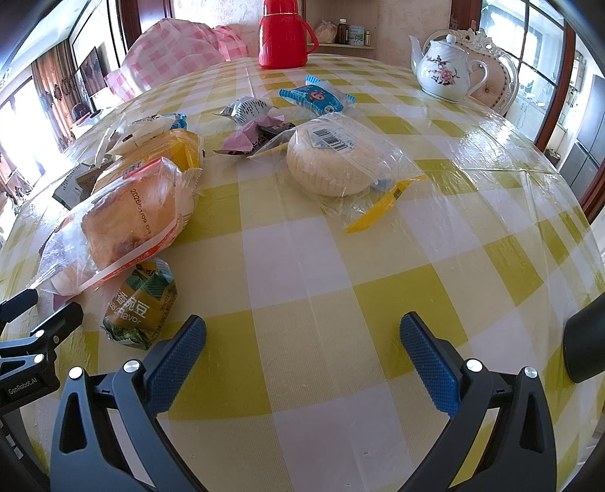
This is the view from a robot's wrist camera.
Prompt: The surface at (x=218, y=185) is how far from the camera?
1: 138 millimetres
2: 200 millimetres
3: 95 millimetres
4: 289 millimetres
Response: 2

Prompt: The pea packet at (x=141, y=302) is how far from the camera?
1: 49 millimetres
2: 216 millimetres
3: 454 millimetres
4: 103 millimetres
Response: 4

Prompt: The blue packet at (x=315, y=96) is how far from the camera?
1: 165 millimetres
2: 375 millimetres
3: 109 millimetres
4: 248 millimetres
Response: 4

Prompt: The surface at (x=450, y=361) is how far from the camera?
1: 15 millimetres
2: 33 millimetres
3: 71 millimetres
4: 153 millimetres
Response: 3

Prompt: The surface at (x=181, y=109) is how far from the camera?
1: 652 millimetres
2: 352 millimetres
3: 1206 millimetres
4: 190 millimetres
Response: 2

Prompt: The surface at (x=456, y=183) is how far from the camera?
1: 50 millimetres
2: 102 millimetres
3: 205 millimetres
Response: 3

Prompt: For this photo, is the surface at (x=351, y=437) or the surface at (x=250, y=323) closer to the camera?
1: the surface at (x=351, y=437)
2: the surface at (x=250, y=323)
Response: 1

